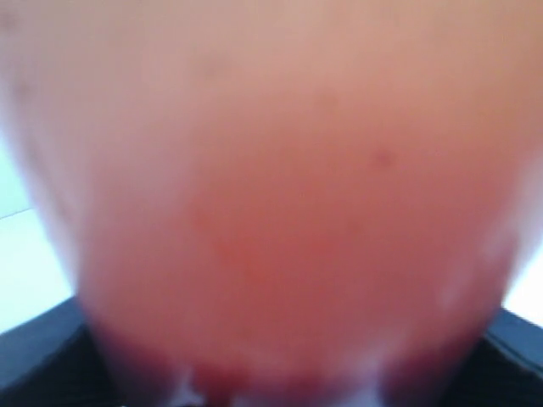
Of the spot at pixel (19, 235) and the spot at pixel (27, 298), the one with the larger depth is the spot at pixel (19, 235).
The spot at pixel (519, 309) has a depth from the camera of 12.7 in.
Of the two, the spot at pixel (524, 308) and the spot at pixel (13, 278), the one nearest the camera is the spot at pixel (524, 308).
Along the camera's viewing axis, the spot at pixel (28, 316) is 14.8 in out.
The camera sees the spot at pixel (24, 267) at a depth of 17.0 in.
